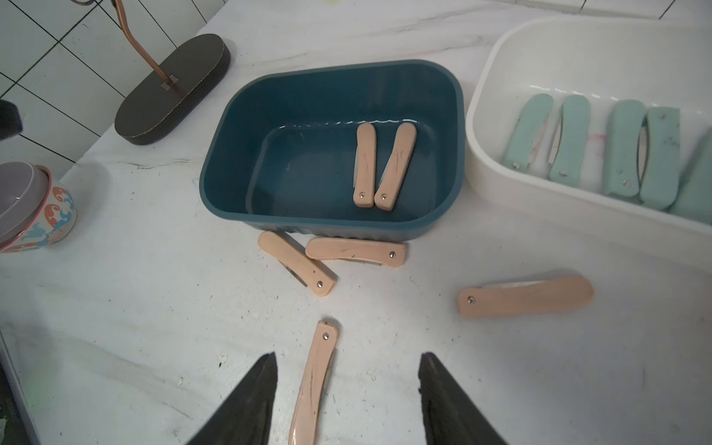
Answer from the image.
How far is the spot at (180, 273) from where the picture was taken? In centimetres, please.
Roughly 28.9 cm

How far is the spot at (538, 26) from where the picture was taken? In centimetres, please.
Roughly 23.5 cm

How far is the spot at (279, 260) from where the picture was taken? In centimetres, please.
Roughly 26.2 cm

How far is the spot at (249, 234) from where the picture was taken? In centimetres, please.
Roughly 29.0 cm

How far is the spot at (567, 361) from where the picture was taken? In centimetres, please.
Roughly 19.3 cm

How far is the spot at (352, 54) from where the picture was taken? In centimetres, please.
Roughly 37.2 cm

